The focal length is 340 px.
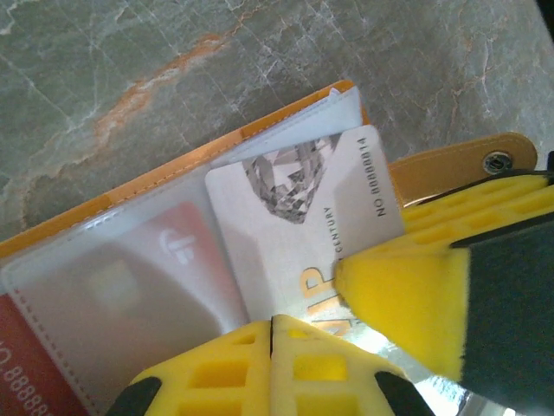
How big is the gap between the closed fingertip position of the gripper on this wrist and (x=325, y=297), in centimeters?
2.1

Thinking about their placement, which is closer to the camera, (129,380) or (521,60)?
(129,380)

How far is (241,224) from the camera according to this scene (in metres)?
0.097

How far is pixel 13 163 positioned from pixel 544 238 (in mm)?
117

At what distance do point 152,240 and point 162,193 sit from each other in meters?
0.012

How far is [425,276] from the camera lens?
0.082 meters

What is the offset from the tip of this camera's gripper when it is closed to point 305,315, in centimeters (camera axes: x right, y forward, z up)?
(0.9, 1.0, 0.2)

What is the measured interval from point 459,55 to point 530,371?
19.8 cm

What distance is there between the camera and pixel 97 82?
0.088m

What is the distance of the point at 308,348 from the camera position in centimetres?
7.2

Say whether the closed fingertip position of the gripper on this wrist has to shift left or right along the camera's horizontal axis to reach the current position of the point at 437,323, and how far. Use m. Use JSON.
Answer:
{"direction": "right", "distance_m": 0.039}

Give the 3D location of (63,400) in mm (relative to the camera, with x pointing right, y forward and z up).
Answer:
(-45, 72, -41)

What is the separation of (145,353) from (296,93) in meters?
0.099

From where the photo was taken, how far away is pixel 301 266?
0.337ft

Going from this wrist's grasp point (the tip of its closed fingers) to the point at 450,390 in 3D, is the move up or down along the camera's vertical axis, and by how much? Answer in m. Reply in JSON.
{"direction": "down", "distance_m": 0.053}

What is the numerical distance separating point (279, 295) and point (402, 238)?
41mm

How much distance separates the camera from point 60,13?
0.277 feet

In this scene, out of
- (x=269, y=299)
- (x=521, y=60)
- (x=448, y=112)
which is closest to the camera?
(x=269, y=299)

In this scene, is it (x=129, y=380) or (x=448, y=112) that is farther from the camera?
(x=448, y=112)

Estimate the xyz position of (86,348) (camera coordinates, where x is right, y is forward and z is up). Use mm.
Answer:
(-41, 74, -31)

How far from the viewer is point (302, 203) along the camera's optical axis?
101mm

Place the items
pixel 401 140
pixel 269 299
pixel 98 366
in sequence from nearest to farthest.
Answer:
pixel 98 366
pixel 269 299
pixel 401 140

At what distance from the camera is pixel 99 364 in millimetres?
76

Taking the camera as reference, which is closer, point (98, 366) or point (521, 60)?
point (98, 366)

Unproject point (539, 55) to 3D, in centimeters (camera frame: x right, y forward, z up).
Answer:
(24.3, 30.7, 14.0)

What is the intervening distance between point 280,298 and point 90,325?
50 mm

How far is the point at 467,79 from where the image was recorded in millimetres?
215
